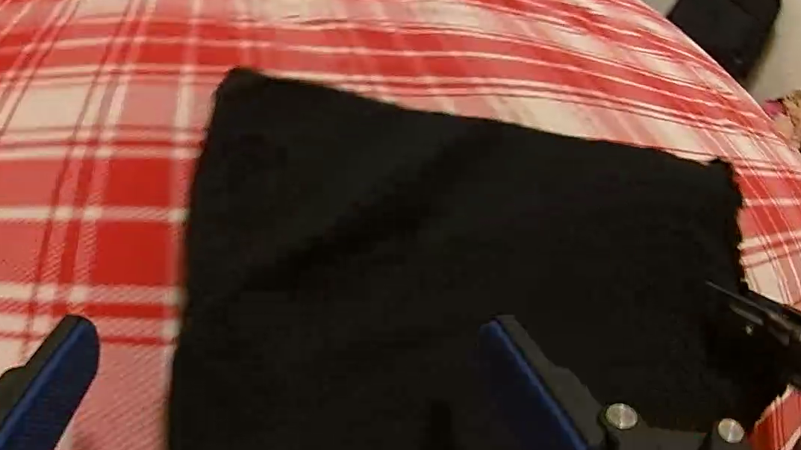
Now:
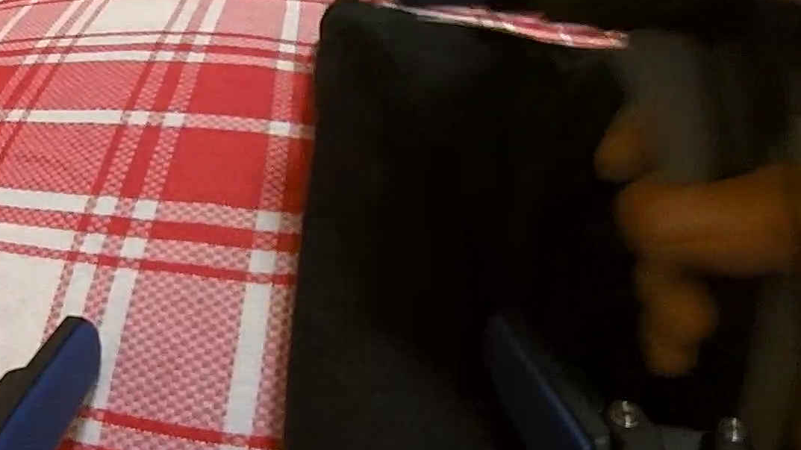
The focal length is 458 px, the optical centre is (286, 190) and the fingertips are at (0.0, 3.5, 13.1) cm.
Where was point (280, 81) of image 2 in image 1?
[178, 170]
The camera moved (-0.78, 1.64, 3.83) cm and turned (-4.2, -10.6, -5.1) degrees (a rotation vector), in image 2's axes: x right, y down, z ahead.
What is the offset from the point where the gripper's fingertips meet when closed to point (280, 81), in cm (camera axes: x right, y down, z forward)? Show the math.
In image 1: (178, 170)
Lens distortion: small
With the camera's turn undone = (178, 170) rotated by (4.2, 10.6, 5.1) degrees = (268, 131)
Disparity in y = 131 - 81 = 50 px
Pixels from centre = 131 - 190 = -59 px
Depth = (focal length * move down - pixels from centre * move ahead) / disparity = (458 * 1.64 - (-59) * 3.83) / 50 = (751.12 - (-225.97)) / 50 = 977.09 / 50 = 19.5 cm
Right of the camera = (x - centre x) * depth / focal length = (280 - 286) * 19.5 / 458 = -0.3 cm
Down from the camera = (y - centre y) * depth / focal length = (81 - 190) * 19.5 / 458 = -4.6 cm
Offset = (right, down, depth) - fingertips = (-0.3, -4.6, 19.5) - (0.0, 3.5, 13.1) = (-0.3, -8.1, 6.4) cm
Would the fingertips close on that exact spot? no
